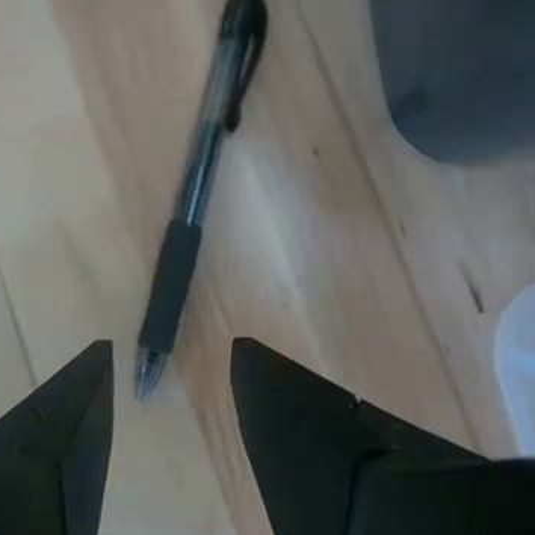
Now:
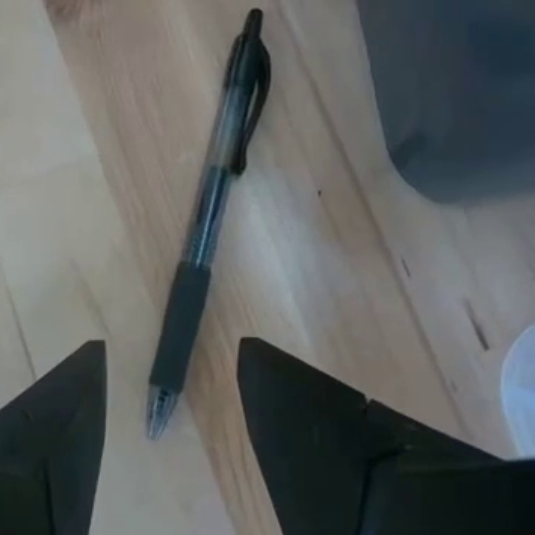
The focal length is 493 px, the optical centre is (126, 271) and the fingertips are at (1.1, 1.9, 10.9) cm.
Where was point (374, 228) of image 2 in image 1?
[371, 189]
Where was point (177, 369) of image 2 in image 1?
[167, 330]
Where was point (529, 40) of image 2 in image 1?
out of view
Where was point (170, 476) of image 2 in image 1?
[158, 438]
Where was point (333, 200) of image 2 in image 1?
[329, 159]
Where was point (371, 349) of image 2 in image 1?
[364, 312]
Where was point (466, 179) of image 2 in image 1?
[466, 134]
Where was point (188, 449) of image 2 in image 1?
[176, 409]
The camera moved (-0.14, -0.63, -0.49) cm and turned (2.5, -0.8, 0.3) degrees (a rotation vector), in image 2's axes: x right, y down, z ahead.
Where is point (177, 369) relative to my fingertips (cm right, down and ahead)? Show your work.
Match in image 1: (167, 330)
Lens distortion: small
Without the rotation = (167, 330) rotated by (-2.5, 0.8, -0.3) degrees = (175, 352)
Shift in y = 352 - 369 = -17 px
Pixels from centre = 352 - 271 = 81 px
Depth = (focal length · move down - pixels from centre · move ahead) / shift = (493 · (-0.63) - 81 · (-0.49)) / (-17) = (-310.59 - (-39.69)) / (-17) = -270.9 / (-17) = 15.9 cm
Right of the camera = (x - centre x) · depth / focal length = (177 - 126) · 15.9 / 493 = 1.6 cm
Down from the camera = (y - centre y) · depth / focal length = (369 - 271) · 15.9 / 493 = 3.2 cm
Offset = (right, down, depth) - fingertips = (1.6, 3.2, 15.9) - (1.1, 1.9, 10.9) = (0.5, 1.3, 5.0) cm
If I closed now, would that point be between the fingertips? no
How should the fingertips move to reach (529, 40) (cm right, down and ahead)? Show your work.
Match in image 1: out of view, so can't triangulate
Estimated depth ≈ 9.6 cm
Right of the camera = (x - centre x) · depth / focal length = (529 - 126) · 9.6 / 493 = 7.8 cm
Down from the camera = (y - centre y) · depth / focal length = (40 - 271) · 9.6 / 493 = -4.5 cm
Offset = (right, down, depth) - fingertips = (7.8, -4.5, 9.6) - (1.1, 1.9, 10.9) = (6.7, -6.4, -1.3) cm
If I closed now, would that point be between the fingertips? no
